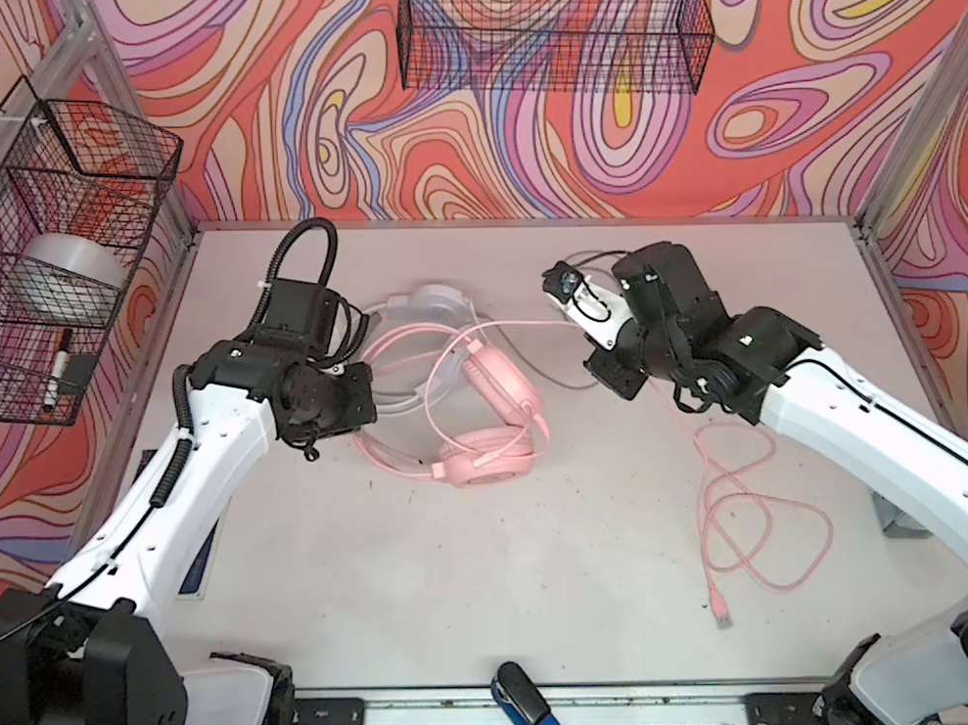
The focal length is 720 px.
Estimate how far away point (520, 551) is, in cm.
87.7
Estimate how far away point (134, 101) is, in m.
1.064
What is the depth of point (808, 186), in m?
1.245
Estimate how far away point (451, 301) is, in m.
1.017
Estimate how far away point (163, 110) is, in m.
1.095
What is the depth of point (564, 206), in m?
1.267
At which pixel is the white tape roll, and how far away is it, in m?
(54, 275), 0.711 m
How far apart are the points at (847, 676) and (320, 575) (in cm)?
56.9
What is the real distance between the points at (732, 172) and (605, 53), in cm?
32.3
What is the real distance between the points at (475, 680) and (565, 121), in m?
0.795
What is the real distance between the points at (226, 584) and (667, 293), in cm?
63.0
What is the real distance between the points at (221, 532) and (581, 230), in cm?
74.1
